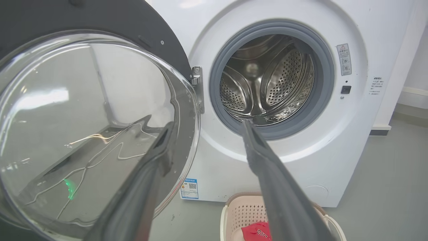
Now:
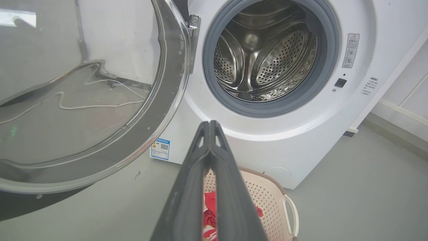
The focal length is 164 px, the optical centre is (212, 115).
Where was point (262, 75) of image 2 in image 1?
[271, 96]
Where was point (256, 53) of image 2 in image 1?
[259, 78]
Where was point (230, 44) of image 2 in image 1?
[233, 76]
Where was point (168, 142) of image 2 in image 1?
[195, 180]
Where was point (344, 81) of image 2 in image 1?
[349, 87]
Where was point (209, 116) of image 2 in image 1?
[229, 149]
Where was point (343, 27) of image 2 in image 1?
[329, 42]
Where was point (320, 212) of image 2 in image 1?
[373, 227]
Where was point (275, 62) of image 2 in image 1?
[280, 81]
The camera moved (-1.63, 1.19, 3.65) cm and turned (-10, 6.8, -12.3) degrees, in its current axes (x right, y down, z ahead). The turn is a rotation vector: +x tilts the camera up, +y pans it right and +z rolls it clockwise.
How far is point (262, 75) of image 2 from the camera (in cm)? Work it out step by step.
Same point in image 1: (271, 96)
Lens distortion: small
Without the rotation = (271, 96) rotated by (10, -6.8, 12.3) degrees = (257, 79)
Disparity in x = 257 - 262 = -5 px, too small to triangulate
Depth: about 83.0 cm
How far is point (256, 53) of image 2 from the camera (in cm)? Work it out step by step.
Same point in image 1: (259, 78)
Lens distortion: small
Without the rotation = (259, 78) rotated by (10, -6.8, 12.3) degrees = (250, 57)
Disparity in x = 250 - 256 = -6 px, too small to triangulate
Depth: about 77.9 cm
